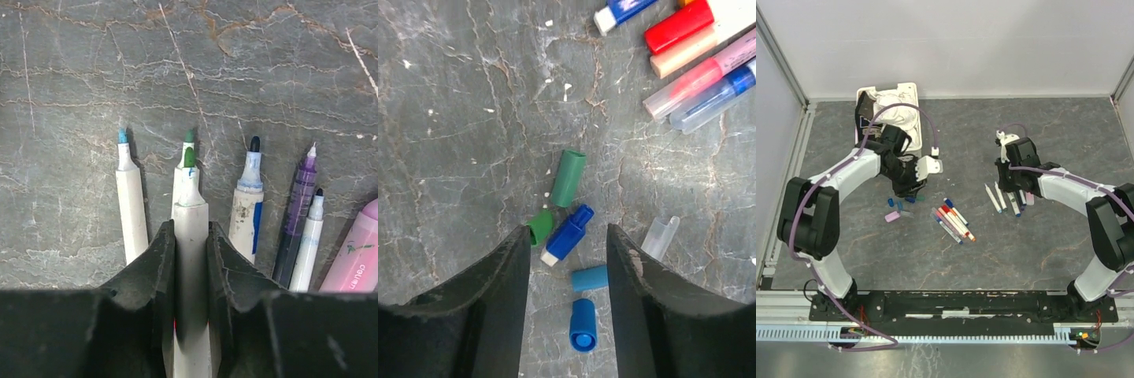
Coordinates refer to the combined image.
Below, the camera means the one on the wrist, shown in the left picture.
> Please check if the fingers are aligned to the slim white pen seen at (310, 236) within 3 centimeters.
No
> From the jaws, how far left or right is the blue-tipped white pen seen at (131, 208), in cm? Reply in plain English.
Lining my fingers up with the blue-tipped white pen seen at (131, 208) takes a sideways move of 3.2 centimeters left.
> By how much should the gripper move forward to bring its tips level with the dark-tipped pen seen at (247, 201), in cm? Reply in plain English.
The fingertips would come level with the dark-tipped pen seen at (247, 201) after a forward move of 1.9 centimeters.
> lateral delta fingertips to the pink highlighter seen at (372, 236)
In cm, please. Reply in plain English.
The TCP must translate sideways to align with the pink highlighter seen at (372, 236), by 8.7 centimeters right.
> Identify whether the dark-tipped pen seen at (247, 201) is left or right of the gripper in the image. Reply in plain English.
To center on the dark-tipped pen seen at (247, 201), the arm must translate right.
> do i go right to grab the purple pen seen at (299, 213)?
Yes
